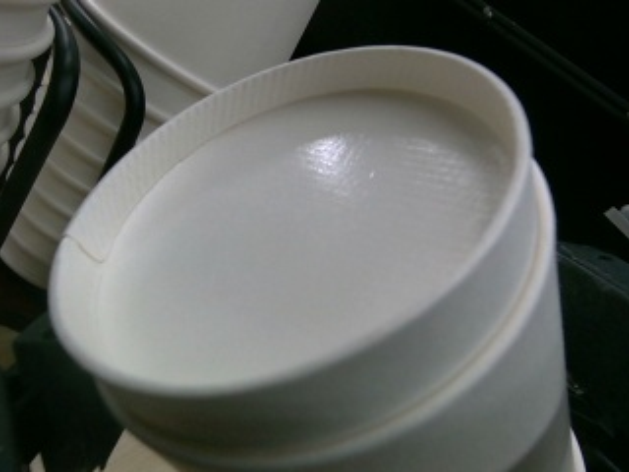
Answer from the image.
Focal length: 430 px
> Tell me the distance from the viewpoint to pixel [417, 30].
1.126 m, roughly.
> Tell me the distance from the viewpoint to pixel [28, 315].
0.183 m, roughly.
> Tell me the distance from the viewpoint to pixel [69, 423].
0.067 m, roughly.
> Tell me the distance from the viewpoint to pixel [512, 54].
1.028 m, roughly.
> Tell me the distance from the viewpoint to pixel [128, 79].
0.141 m, roughly.
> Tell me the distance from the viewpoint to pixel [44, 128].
0.122 m, roughly.
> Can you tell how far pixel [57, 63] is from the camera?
Roughly 0.121 m.
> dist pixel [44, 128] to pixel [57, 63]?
0.019 m or so.
